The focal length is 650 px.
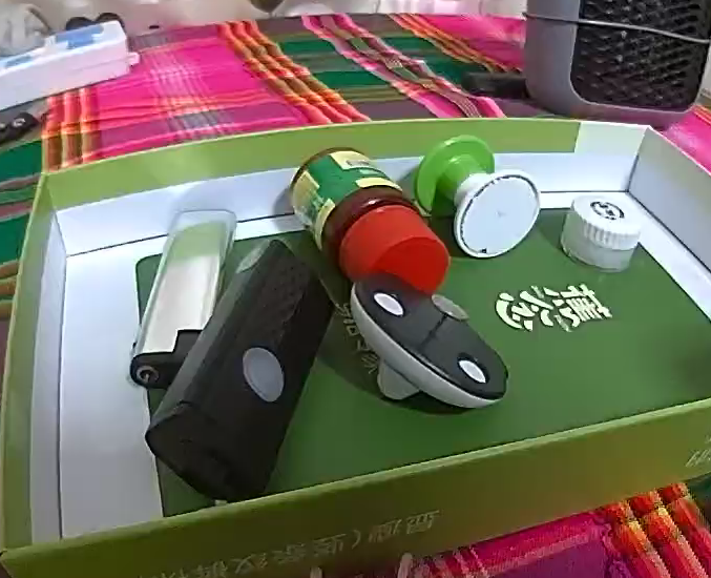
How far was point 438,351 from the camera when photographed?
15.2 centimetres

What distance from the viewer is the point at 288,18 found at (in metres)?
0.503

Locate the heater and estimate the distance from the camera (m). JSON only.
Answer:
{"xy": [622, 16], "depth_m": 0.306}

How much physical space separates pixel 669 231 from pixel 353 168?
0.142m

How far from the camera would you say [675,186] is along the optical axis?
0.245 meters

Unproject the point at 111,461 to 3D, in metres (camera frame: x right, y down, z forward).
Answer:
(-0.060, 0.039, 0.145)

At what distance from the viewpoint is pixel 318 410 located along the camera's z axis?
0.161 metres

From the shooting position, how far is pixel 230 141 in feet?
0.694

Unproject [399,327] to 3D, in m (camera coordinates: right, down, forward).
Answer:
(0.010, 0.009, 0.151)

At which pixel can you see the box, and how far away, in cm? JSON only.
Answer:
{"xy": [265, 562], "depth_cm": 11.1}

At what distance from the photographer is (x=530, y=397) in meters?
0.169

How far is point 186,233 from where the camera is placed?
0.680 ft

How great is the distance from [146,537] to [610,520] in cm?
10.7

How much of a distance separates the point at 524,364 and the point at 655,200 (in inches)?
5.05

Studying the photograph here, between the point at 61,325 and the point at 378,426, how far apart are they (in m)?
0.103

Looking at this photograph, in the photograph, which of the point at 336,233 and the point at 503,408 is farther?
the point at 336,233

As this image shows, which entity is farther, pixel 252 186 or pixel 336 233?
pixel 252 186

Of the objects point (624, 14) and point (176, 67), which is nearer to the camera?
point (624, 14)

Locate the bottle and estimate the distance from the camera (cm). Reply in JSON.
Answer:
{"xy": [364, 215], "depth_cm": 18.4}

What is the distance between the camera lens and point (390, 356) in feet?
0.484
